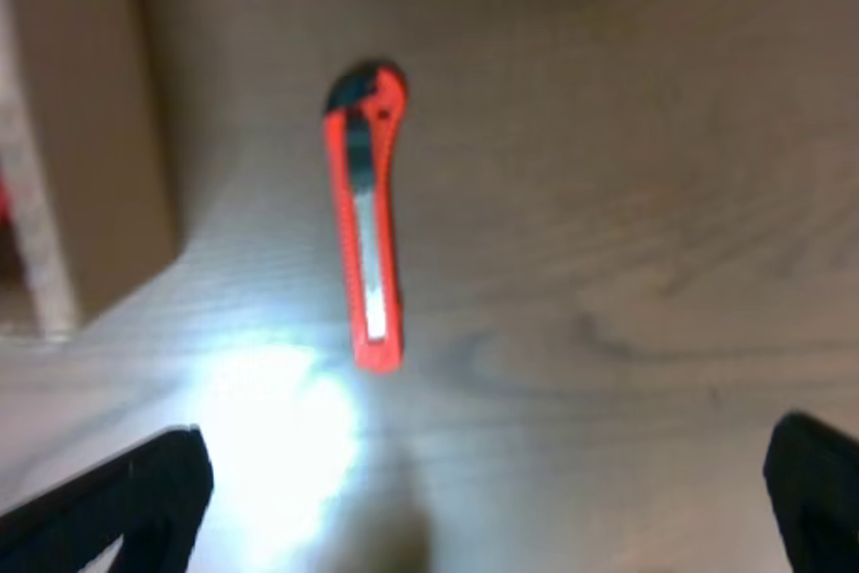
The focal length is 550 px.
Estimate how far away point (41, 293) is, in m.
0.166
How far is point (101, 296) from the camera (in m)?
0.190
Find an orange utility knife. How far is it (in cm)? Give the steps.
Pixel: (365, 103)
Edge pixels: (360, 366), (366, 62)
Size in pixels = sqrt((366 - 360)**2 + (366 - 62)**2) = 304 px
Actual size ~ 15.1 cm
Distance = focal length * actual size / size in pixels = 550 * 15.1 / 304 = 27.3 cm
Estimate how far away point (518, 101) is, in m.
0.273
